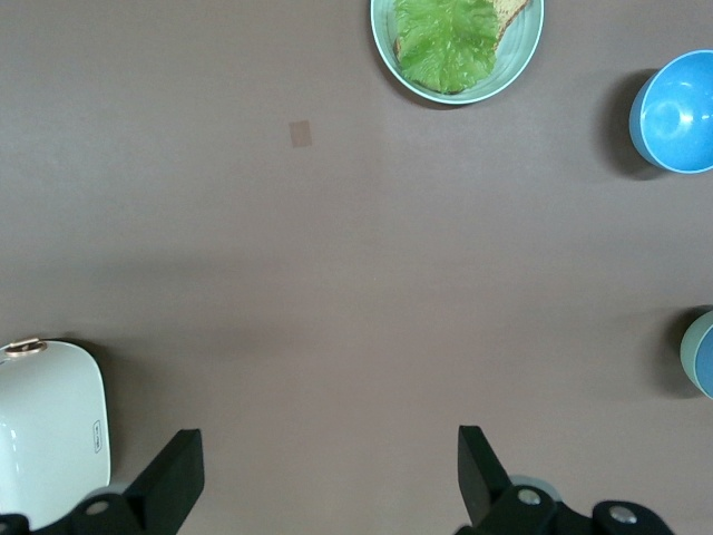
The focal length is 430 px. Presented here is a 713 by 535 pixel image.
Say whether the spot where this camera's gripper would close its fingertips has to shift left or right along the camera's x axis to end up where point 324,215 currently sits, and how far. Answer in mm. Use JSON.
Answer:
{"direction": "left", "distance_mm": 34}

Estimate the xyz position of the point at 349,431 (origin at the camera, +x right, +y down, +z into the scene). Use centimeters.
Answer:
(-1.5, 22.2, 59.9)

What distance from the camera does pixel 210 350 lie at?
0.566 m

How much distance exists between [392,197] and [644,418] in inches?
19.12

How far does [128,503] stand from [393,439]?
0.538 meters

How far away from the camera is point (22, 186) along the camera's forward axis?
51.8cm

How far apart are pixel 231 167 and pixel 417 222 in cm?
24.0

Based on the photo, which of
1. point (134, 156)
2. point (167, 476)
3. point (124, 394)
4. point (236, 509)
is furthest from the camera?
point (236, 509)

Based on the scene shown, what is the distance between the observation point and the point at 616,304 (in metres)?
0.584

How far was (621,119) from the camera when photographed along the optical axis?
1.767 ft

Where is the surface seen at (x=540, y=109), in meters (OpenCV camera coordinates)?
(0.224, -0.201, 0.531)

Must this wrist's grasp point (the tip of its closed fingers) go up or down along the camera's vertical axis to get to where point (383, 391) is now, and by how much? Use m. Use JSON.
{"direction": "down", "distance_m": 0.101}

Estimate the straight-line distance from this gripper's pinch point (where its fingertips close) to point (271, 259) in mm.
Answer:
404

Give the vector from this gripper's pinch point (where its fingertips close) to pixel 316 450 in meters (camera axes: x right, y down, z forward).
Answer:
(-0.050, 0.188, 0.439)

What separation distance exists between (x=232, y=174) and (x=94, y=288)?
23.0 centimetres

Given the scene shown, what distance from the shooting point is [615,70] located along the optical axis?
527 mm

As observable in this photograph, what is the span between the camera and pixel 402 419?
60.0cm

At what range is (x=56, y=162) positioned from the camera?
1.687ft

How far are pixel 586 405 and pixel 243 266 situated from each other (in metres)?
0.513

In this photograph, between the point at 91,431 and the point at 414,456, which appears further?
the point at 414,456

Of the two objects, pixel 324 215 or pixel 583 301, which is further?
pixel 583 301

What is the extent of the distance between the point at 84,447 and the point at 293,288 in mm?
315

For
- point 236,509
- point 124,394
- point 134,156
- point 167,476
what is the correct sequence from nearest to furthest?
point 167,476 → point 134,156 → point 124,394 → point 236,509

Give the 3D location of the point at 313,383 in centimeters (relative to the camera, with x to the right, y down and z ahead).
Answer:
(-6.3, 15.1, 58.3)

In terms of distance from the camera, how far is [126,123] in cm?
51.0

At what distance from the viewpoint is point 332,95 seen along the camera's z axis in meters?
0.515
